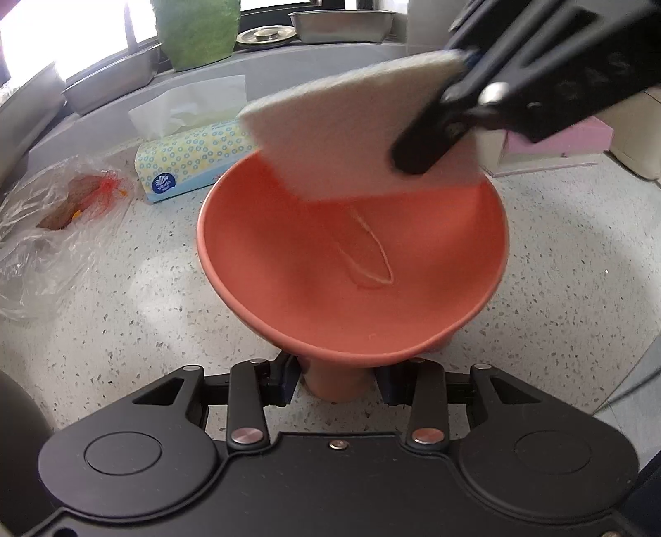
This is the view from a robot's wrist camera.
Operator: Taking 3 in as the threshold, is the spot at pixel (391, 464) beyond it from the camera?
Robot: nope
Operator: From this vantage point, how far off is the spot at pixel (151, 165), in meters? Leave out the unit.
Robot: 0.250
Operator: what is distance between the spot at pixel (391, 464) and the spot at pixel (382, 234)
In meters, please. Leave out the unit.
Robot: 0.146
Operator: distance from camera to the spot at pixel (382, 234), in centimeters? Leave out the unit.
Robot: 18.3
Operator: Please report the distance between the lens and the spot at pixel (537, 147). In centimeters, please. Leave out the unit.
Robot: 27.5
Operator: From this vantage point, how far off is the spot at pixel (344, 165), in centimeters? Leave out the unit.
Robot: 14.2
